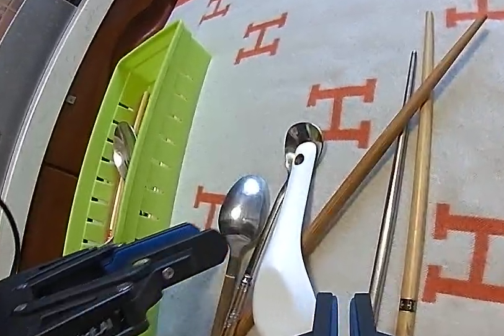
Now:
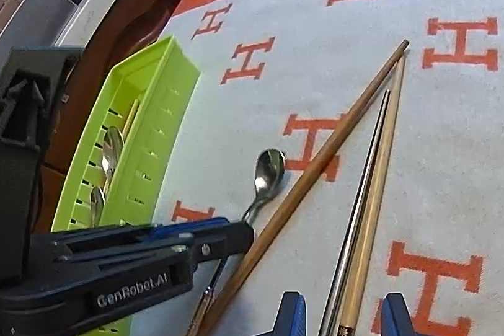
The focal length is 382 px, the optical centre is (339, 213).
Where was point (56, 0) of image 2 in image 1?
[55, 4]
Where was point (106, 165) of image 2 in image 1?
[118, 160]
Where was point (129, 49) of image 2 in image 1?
[133, 44]
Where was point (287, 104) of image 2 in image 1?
[308, 75]
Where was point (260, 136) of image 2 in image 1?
[283, 110]
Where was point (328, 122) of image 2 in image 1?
[354, 89]
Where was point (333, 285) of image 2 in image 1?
[376, 257]
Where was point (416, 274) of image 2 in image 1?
[465, 235]
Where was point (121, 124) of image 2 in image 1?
[132, 117]
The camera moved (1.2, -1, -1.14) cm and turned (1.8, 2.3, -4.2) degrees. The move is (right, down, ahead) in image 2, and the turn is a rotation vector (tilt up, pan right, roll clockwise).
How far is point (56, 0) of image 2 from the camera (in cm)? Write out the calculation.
Match in image 1: (55, 4)
Lens distortion: too large to triangulate
Depth ≈ 38.6 cm
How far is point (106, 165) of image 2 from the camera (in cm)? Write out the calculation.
Match in image 1: (118, 160)
Lens distortion: too large to triangulate
Depth ≈ 31.8 cm
